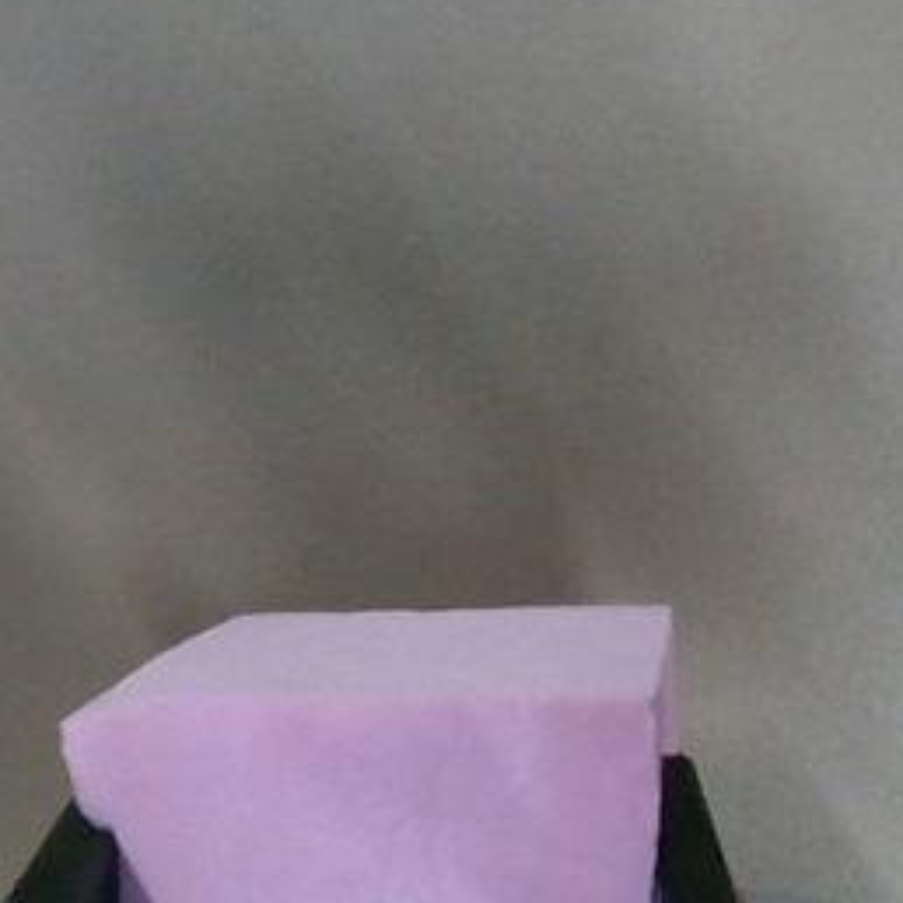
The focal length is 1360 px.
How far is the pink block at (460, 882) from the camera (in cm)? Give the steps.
Actual size ~ 5.2 cm
Endpoints: (131, 882), (649, 882)
Size in pixels = 649 - 131 = 518 px
Depth = focal length * actual size / size in pixels = 1360 * 5.2 / 518 = 13.7 cm
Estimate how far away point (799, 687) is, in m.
0.23
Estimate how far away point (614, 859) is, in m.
0.13
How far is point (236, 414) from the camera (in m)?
0.26
